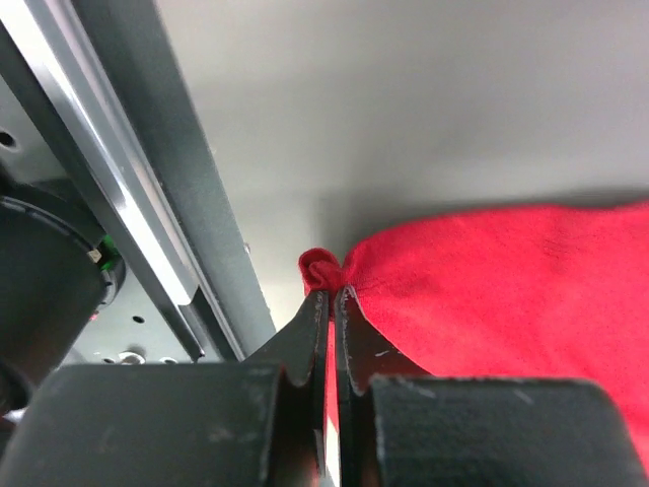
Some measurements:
Relative to the camera, the spot at x=619, y=462 sits at a depth of 1 in.
The distance separating the spot at x=619, y=462 and the spot at x=547, y=177 is roughly 5 in.
Between the spot at x=53, y=238 and the spot at x=157, y=15, the one more in the foreground is the spot at x=157, y=15.
The distance from the camera to the spot at x=585, y=157 is 5 in.
In this image, the depth of the spot at x=378, y=113 is roughly 5 in.
The spot at x=378, y=309 has a depth from the camera of 7 in.
The camera's distance to the spot at x=547, y=177 comes out to 5 in.
